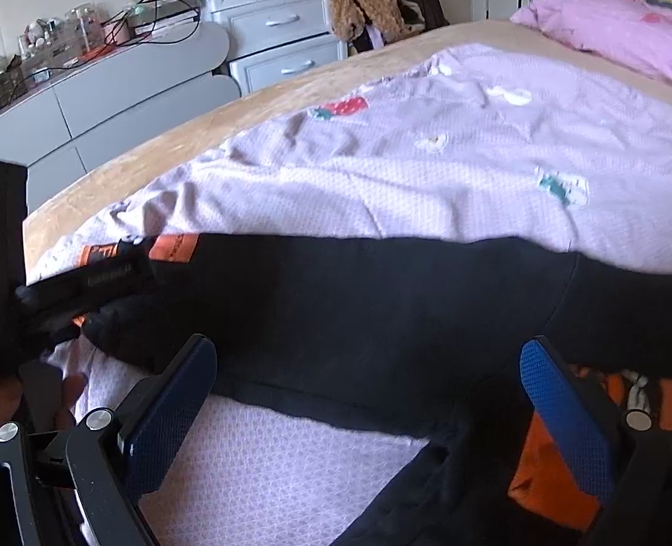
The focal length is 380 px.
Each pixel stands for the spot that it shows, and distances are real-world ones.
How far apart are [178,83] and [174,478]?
1.156 meters

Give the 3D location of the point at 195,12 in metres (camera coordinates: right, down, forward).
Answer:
(-0.511, -0.873, 1.005)

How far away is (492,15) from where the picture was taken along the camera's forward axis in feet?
8.240

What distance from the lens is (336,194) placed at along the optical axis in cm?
32.4

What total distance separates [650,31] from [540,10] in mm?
356

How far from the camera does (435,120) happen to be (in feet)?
1.334

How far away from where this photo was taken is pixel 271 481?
0.168 metres

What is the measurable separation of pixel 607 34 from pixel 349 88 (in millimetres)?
813

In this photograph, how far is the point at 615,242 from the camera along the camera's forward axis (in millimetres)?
247

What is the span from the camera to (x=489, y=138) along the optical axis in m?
0.367

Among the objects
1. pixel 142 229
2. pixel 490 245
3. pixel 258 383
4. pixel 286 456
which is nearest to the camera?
pixel 286 456

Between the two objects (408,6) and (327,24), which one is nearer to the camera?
(327,24)

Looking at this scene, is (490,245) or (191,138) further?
(191,138)

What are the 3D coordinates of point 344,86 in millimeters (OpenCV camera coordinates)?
(9, -287, 532)

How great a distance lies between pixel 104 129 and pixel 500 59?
41.12 inches

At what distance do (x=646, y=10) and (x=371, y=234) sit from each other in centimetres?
115.1

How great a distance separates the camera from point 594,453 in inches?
2.37

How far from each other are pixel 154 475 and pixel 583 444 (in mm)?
99

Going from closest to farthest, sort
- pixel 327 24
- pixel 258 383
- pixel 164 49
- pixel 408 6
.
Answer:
pixel 258 383, pixel 164 49, pixel 327 24, pixel 408 6

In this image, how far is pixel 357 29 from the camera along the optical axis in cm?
131.4

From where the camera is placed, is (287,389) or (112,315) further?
(112,315)

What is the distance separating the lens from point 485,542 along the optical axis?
0.123 meters

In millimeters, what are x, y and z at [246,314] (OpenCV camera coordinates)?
(-58, 27, 236)
